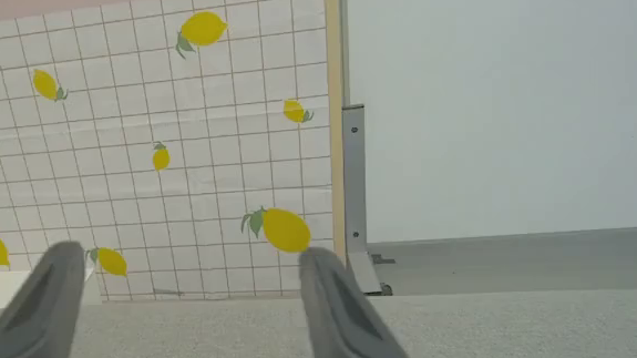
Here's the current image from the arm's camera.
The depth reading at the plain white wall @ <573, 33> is 1.09 meters.
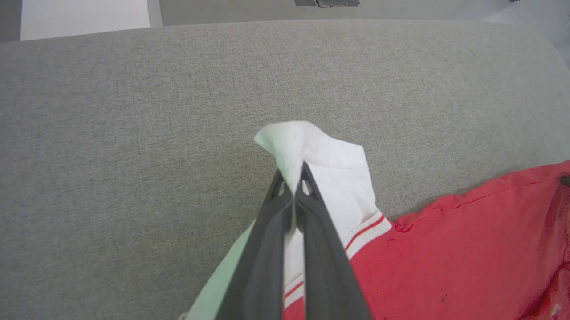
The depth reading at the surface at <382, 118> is 0.22 meters.
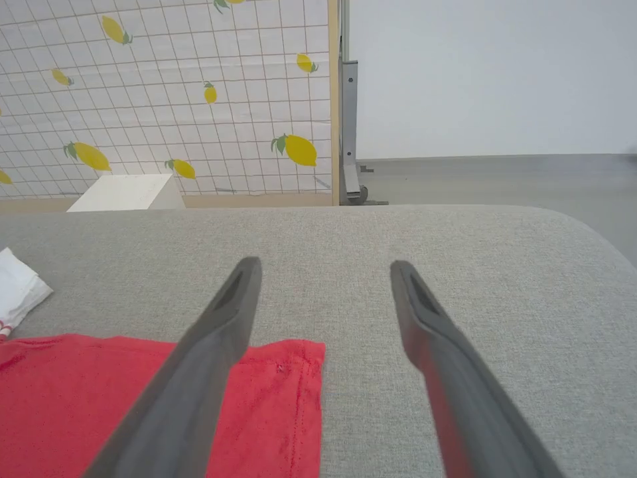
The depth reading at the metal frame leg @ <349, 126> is 0.98 meters.
